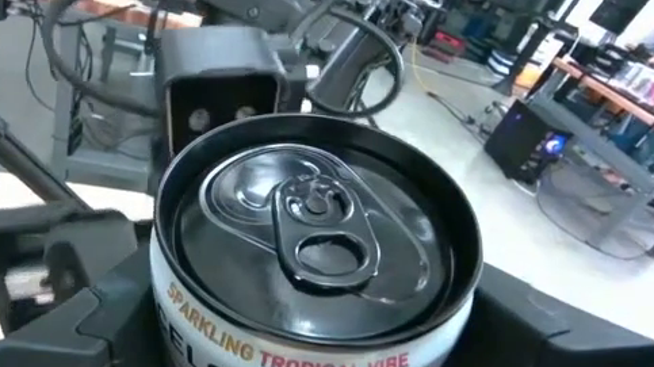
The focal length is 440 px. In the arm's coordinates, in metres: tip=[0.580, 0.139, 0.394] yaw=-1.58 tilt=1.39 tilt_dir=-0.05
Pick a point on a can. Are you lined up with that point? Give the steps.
Can: pixel (316, 264)
Going straight down, the gripper lands at: (306, 254)
Offset right in the picture ~ -0.009 m (as if seen from straight overhead; perspective puts the point's pixel right of the landing spot)
Offset up in the picture ~ -0.033 m
Picture right, in the arm's axes = (cos(yaw), sin(yaw)) = (cos(-1.58), sin(-1.58)) = (-0.009, -1.000)
Picture up, in the arm's axes = (-sin(yaw), cos(yaw)) = (1.000, -0.009)
Move = offset right * picture right + offset up * picture up = -0.009 * (-0.009, -1.000) + (-0.033) * (1.000, -0.009) = (-0.033, 0.009) m
Target = tip + move = (0.580, 0.139) + (-0.033, 0.009) = (0.547, 0.148) m
Distance to move = sqrt((-0.033)**2 + 0.009**2) = 0.034 m
Lined up (within 0.02 m)? 0.034 >= 0.02, so no
